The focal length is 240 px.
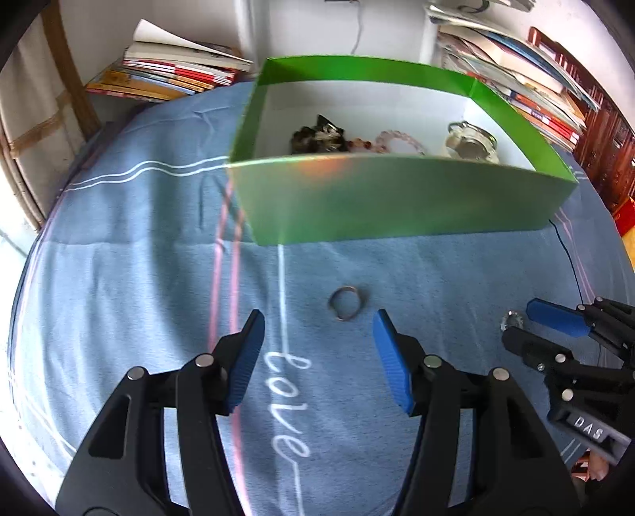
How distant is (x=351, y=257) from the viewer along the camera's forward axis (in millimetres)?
164

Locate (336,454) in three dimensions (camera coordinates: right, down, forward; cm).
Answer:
(1.1, 11.1, 9.9)

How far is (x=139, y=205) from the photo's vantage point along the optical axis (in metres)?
0.19

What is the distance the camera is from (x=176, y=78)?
27.8cm

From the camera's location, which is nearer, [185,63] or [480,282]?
[480,282]

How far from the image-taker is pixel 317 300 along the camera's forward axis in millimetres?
149

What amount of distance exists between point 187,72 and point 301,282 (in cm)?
39.5

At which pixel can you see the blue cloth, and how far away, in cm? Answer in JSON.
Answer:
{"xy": [119, 258], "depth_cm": 16.4}

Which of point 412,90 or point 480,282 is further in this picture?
point 412,90

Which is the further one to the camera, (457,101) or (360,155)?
(457,101)

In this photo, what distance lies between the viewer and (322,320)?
142 mm

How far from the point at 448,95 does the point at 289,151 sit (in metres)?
0.23

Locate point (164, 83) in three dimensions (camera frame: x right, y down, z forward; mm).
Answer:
(-258, -285, 278)

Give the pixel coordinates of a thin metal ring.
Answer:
(346, 303)

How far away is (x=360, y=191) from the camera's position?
12.6 cm

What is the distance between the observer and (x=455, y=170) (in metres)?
0.11

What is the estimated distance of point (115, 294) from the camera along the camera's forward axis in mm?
147

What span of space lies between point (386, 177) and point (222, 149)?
18.8 cm

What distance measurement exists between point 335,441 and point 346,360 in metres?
0.05
